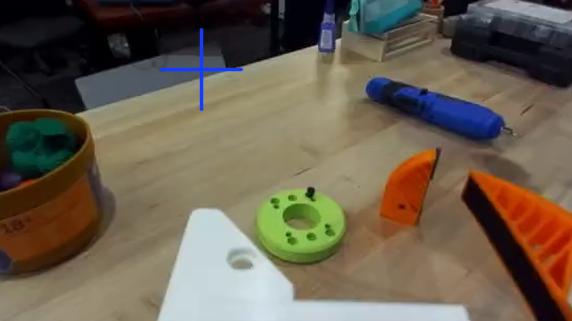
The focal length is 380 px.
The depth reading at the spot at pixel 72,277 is 13.5 inches.
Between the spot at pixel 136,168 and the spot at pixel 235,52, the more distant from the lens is the spot at pixel 235,52.
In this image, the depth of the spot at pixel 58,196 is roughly 12.5 inches.
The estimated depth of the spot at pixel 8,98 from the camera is 99.7 inches.
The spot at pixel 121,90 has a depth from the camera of 55.2 inches.
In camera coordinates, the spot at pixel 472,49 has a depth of 30.5 inches.
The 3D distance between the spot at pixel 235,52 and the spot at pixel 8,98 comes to 60.2 inches.
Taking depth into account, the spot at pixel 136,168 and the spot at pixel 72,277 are 6.5 inches apart.
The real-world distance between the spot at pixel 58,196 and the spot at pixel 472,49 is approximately 30.3 inches.
